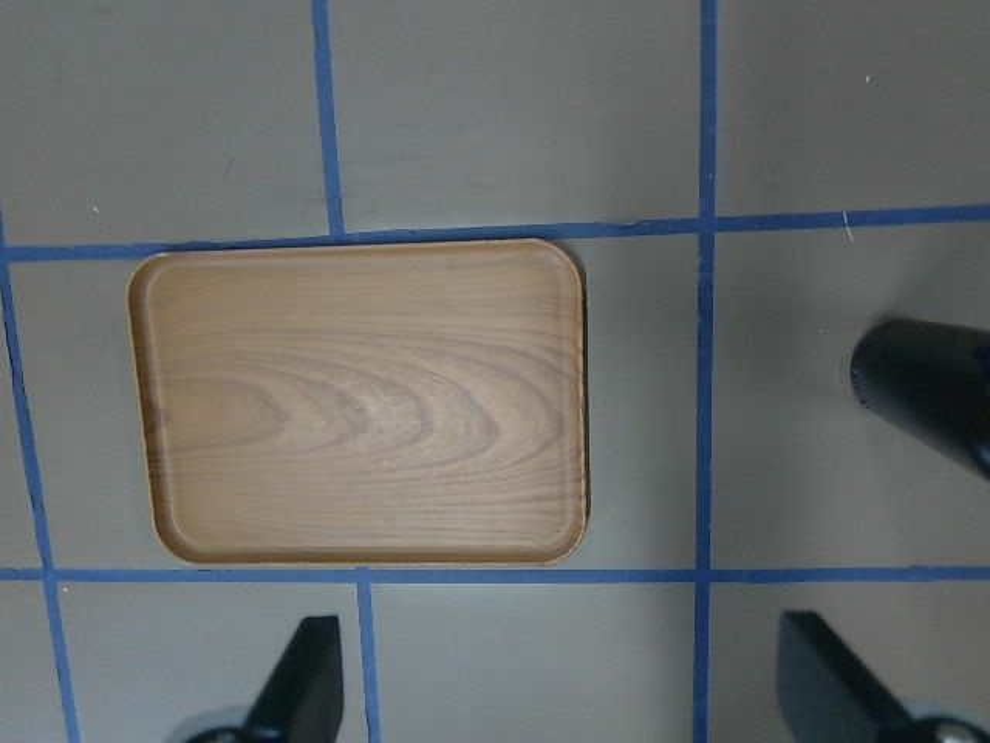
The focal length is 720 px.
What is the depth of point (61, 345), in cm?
50.5
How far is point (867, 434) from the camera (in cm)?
47.3
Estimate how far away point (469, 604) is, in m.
0.516
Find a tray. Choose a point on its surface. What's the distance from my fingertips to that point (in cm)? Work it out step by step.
Where the fingertips would meet: at (554, 631), depth ≈ 16.0 cm
Tray: at (356, 406), depth ≈ 49.5 cm
Ahead = object depth − fingertip depth = 49.5 − 16.0 = 33.5 cm
Right of the fingertips ≈ -11.2 cm
Down from the fingertips ≈ -3.3 cm
Straight-line distance = √(ahead² + right² + down²) = √(33.5² + (-11.2)² + (-3.3)²) = 35.5 cm
